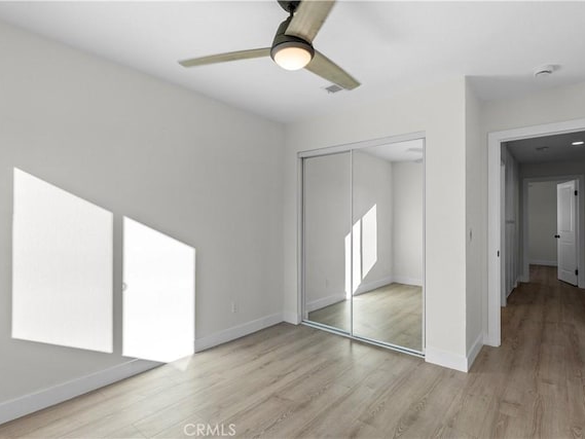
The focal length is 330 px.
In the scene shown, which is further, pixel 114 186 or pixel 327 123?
pixel 327 123

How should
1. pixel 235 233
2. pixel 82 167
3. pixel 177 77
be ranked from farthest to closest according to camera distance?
pixel 235 233
pixel 177 77
pixel 82 167

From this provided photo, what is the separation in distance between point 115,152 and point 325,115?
2.33 meters

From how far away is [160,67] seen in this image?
2.76 m

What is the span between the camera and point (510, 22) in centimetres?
209

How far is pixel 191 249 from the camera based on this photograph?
3.23 m

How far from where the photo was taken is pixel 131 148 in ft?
9.09

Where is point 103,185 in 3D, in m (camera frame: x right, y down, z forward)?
(-1.50, -0.27, 2.60)

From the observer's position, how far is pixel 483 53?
2491 millimetres

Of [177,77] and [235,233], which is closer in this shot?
[177,77]

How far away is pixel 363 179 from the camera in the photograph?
3662mm

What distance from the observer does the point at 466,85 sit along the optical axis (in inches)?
114

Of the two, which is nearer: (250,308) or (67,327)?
(67,327)

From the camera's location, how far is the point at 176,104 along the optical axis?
311cm

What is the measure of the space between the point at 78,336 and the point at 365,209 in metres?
2.89

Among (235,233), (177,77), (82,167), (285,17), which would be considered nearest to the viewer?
(285,17)

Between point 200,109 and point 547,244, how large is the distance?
32.9 feet

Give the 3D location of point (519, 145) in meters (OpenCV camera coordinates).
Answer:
(3.65, -1.19, 5.21)

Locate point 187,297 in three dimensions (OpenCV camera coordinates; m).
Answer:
(-1.02, 0.76, 3.18)

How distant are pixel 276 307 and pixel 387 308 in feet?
4.62

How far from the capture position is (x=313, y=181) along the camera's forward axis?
4.10 m

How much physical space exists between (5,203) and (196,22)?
171 centimetres

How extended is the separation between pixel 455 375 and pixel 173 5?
3.45 metres
